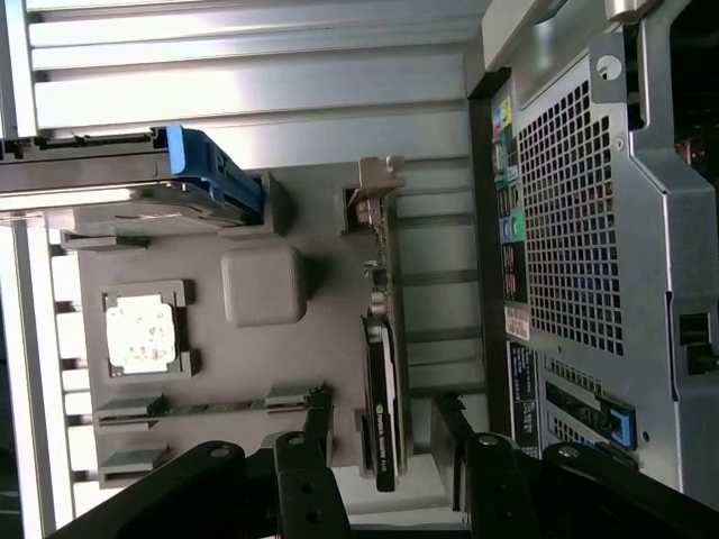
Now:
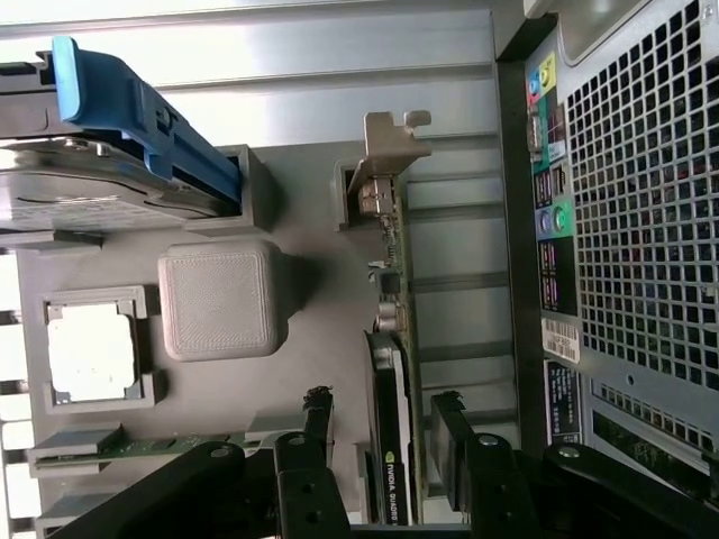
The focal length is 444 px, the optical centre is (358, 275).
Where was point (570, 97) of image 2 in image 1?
[520, 133]
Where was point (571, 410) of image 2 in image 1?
[529, 381]
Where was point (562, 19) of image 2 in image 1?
[514, 71]
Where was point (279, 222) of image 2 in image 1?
[292, 229]
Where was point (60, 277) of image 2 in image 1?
[113, 274]
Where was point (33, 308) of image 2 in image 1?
[92, 298]
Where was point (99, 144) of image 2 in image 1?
[184, 183]
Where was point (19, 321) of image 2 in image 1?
[78, 310]
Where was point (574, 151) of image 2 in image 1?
[524, 174]
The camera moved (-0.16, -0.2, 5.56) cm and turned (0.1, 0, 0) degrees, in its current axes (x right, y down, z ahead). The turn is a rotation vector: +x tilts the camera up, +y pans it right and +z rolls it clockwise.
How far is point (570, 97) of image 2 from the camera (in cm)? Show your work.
Match in image 1: (520, 133)
Lens distortion: small
With the camera's turn undone = (520, 133) rotated by (-0.1, 0, 0) degrees = (520, 134)
Parallax in x = 520 - 570 = -50 px
Pixels from centre = 520 - 358 = 162 px
Depth = (focal length * move right - pixels from centre * move ahead) / parallax = (444 * (-0.16) - 162 * 5.56) / (-50) = (-71.04 - 900.72) / (-50) = -971.76 / (-50) = 19.4 cm
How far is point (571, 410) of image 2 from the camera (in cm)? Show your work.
Match in image 1: (529, 381)
Lens distortion: small
With the camera's turn undone = (529, 381) rotated by (-0.1, 0, 0) degrees = (529, 382)
Parallax in x = 529 - 571 = -42 px
Pixels from centre = 529 - 358 = 171 px
Depth = (focal length * move right - pixels from centre * move ahead) / parallax = (444 * (-0.16) - 171 * 5.56) / (-42) = (-71.04 - 950.76) / (-42) = -1021.8 / (-42) = 24.3 cm
